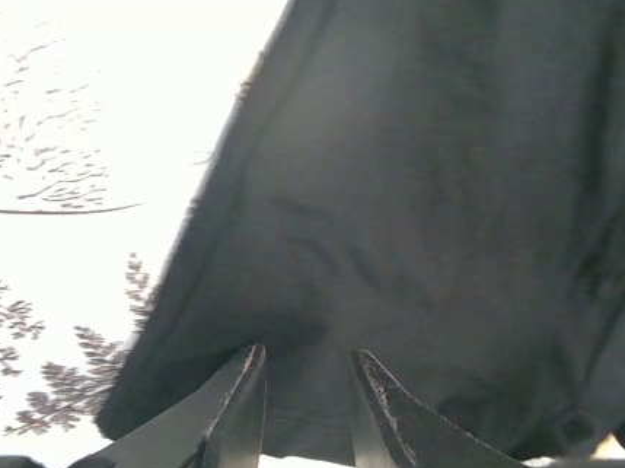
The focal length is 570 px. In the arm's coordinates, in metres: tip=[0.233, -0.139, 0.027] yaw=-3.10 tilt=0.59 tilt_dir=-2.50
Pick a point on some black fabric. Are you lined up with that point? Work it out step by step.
Black fabric: at (498, 174)
Spot straight below the gripper: (284, 337)
Gap right in the image ≈ 0.066 m
Gap up in the image ≈ 0.037 m
Image right, in the arm's axes = (cos(yaw), sin(yaw)) = (cos(-3.10), sin(-3.10)) = (-0.999, -0.042)
Image up, in the arm's axes = (-sin(yaw), cos(yaw)) = (0.042, -0.999)
Move = gap right × image right + gap up × image up = 0.066 × (-0.999, -0.042) + 0.037 × (0.042, -0.999) = (-0.064, -0.040) m
New position = tip + move = (0.233, -0.139) + (-0.064, -0.040) = (0.169, -0.179) m
Distance to move = √((-0.064)² + (-0.040)²) = 0.075 m
Lined up (within 0.02 m)? 0.075 ≥ 0.02, so no
